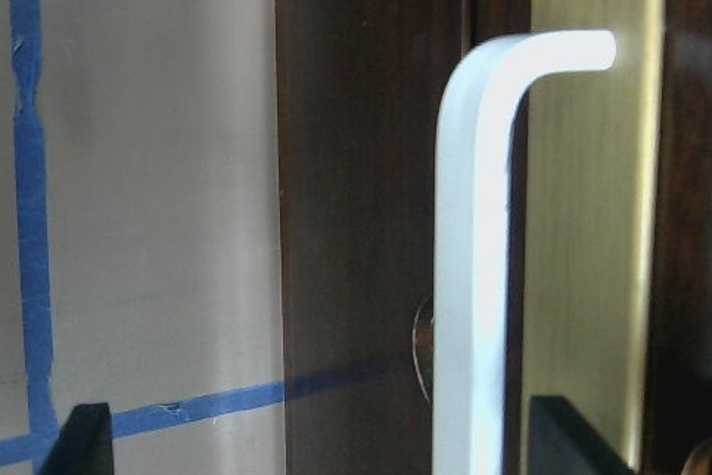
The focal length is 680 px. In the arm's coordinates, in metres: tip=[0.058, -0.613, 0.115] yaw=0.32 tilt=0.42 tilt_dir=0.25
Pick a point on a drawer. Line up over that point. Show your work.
Drawer: pixel (687, 108)
Going straight down, the gripper lands at: (168, 277)
Gap right in the picture ~ 0.051 m
Gap up in the picture ~ 0.073 m
Picture right, in the arm's axes = (cos(yaw), sin(yaw)) = (cos(0.32), sin(0.32)) = (0.949, 0.315)
Picture up, in the arm's axes = (-sin(yaw), cos(yaw)) = (-0.315, 0.949)
Move = gap right * picture right + gap up * picture up = 0.051 * (0.949, 0.315) + 0.073 * (-0.315, 0.949) = (0.025, 0.085) m
New position = tip + move = (0.058, -0.613) + (0.025, 0.085) = (0.083, -0.528) m
Distance to move = sqrt(0.025**2 + 0.085**2) = 0.089 m
Lined up to begin with (within 0.02 m)? 0.089 >= 0.02, so no
